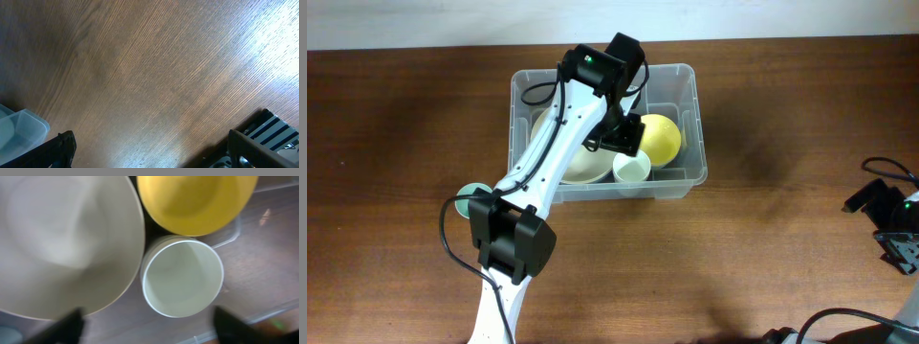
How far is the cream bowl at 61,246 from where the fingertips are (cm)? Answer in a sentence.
The fingertips are 15.9 cm from the cream bowl at 61,246.
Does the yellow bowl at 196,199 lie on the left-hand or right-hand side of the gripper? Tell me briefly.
Right.
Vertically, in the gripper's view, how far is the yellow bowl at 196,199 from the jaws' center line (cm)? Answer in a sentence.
I'd say 5.7 cm up.
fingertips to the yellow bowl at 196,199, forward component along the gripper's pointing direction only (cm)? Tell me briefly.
13.5 cm in the pointing direction.
